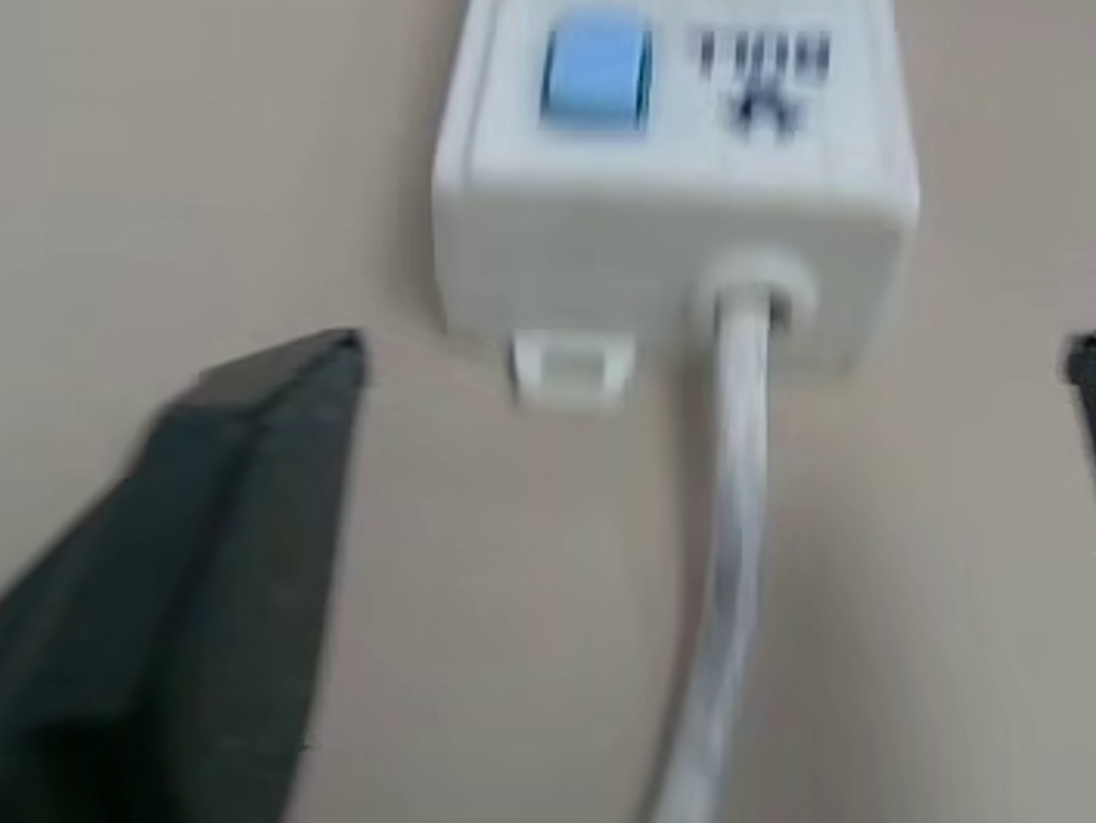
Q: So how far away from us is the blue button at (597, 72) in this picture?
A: 0.144 meters
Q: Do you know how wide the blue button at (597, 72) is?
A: 0.012 meters
